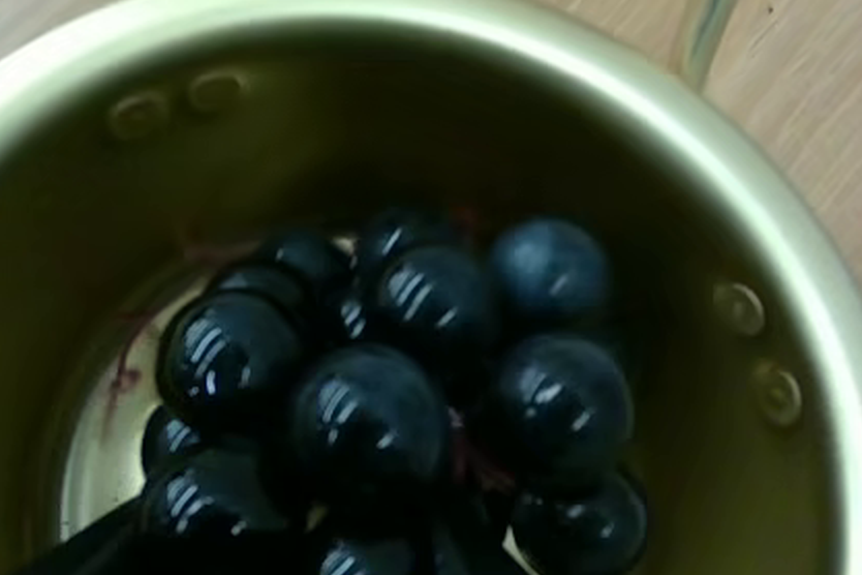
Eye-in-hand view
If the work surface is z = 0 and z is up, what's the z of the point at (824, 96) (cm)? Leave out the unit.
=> 0.0
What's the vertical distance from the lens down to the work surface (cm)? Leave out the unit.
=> 18.4
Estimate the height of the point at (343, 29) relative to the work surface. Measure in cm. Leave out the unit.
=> 7.1
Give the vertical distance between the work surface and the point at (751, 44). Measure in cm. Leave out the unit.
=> 0.0
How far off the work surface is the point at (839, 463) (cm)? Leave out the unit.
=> 7.2
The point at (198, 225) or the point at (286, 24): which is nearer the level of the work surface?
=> point at (198, 225)
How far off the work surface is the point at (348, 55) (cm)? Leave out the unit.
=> 6.6
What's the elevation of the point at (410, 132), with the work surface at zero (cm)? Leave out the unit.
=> 4.8
